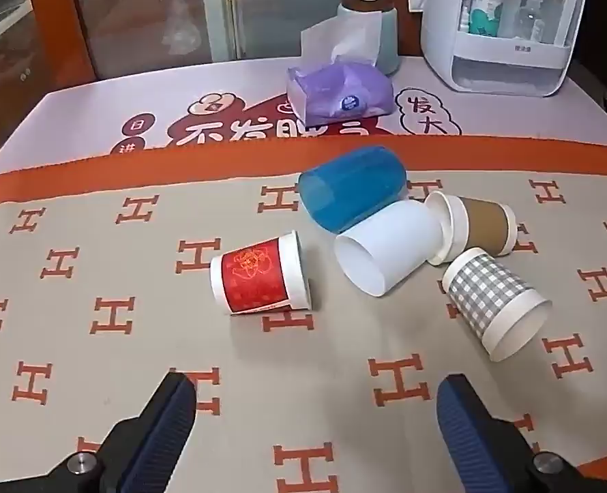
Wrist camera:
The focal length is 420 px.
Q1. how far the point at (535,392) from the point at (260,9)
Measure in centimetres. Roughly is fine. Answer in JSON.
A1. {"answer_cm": 80}

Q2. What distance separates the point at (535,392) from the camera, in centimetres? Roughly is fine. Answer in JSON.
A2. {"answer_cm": 33}

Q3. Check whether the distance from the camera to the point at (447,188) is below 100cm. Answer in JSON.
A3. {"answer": true}

